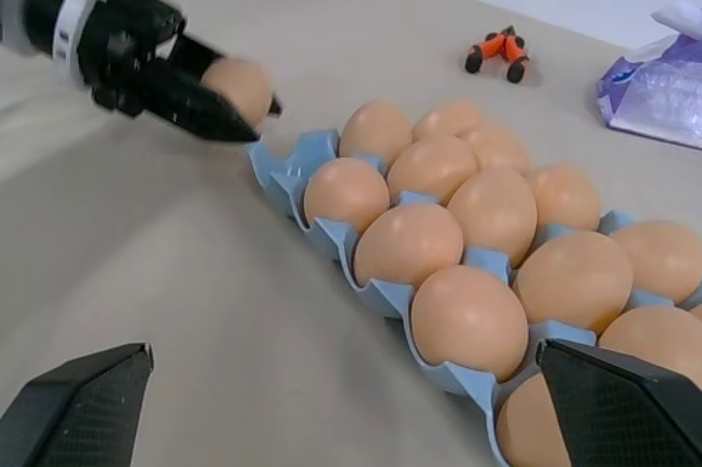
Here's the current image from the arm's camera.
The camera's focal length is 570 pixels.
**Is the tan egg located at (x=575, y=282)'s width bigger than 20 mm? Answer yes or no.**
yes

**In three-dimensional space, how far apart are the tan egg located at (x=575, y=282) and the blue egg carton located at (x=285, y=178)?**
~149 mm

**Depth check: which is nearer the camera, the blue egg carton located at (x=285, y=178) or the tan egg located at (x=575, y=282)?**
the tan egg

